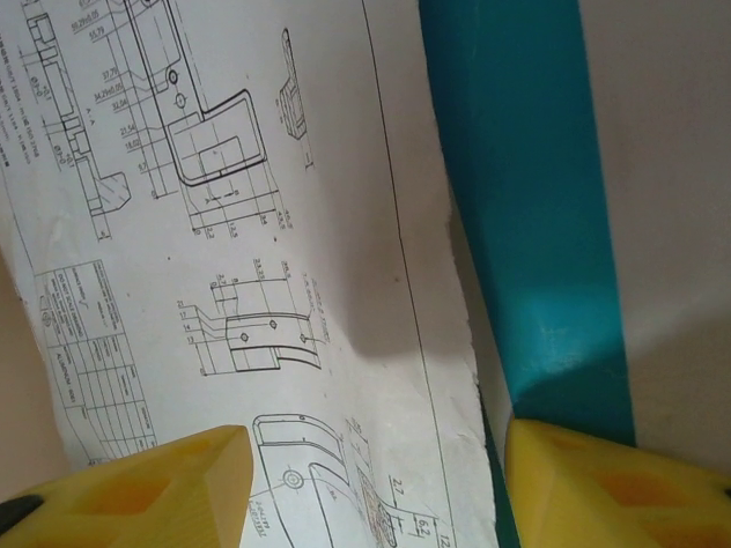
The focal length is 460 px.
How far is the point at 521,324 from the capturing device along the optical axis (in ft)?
0.283

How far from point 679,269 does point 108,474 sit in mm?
94

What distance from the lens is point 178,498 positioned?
63mm

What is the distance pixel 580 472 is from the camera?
0.221ft

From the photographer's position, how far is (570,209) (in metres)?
0.076

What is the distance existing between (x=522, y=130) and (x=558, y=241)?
20mm

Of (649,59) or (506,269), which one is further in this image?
(506,269)

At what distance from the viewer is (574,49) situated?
0.069 meters

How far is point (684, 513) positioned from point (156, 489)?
7.4 cm

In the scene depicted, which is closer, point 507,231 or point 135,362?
point 507,231

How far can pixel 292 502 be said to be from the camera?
0.574 ft

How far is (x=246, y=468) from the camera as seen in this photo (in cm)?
9.1

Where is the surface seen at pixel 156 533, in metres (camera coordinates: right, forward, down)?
(-0.026, 0.056, 0.032)

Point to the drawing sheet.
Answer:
[229, 227]

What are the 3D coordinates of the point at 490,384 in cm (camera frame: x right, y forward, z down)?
(2.6, 9.5, 2.3)

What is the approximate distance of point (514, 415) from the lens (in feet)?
0.303

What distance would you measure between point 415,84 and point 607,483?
76 millimetres

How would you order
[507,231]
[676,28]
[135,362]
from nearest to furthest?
[676,28]
[507,231]
[135,362]
